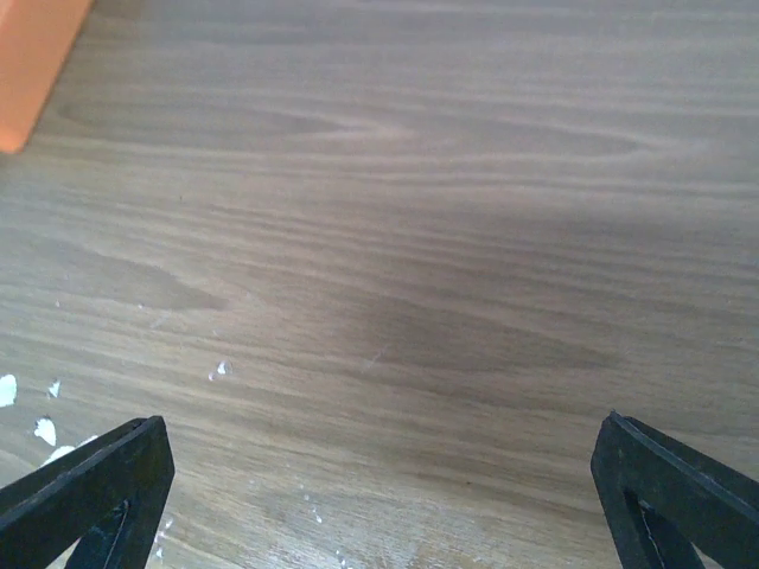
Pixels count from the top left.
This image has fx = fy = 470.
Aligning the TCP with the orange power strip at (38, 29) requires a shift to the left.
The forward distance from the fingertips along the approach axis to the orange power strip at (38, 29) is 193 mm.
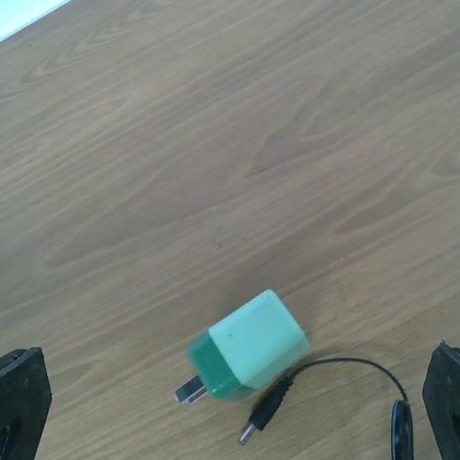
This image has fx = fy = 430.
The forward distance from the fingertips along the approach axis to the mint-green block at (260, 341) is 62 mm.
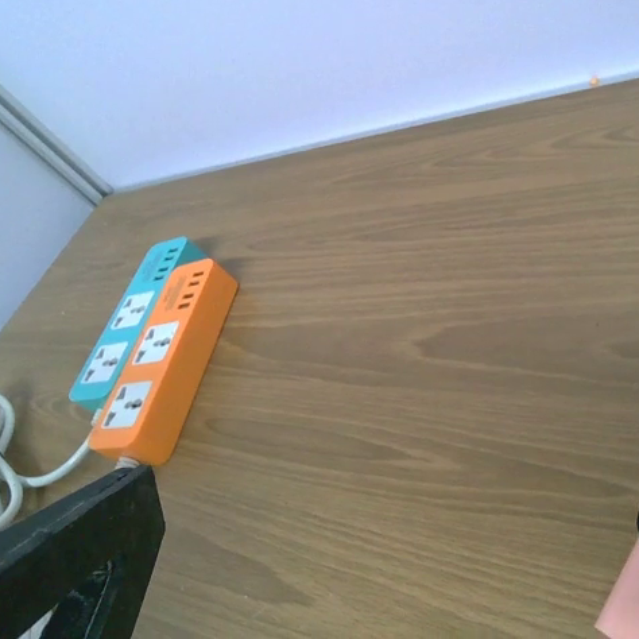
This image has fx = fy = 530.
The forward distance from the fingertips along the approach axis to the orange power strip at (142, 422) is 200 mm.
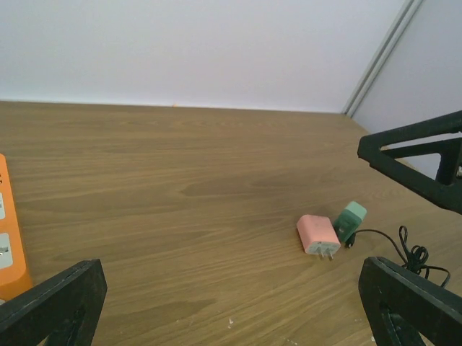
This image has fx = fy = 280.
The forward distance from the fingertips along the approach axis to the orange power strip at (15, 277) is 83 mm.
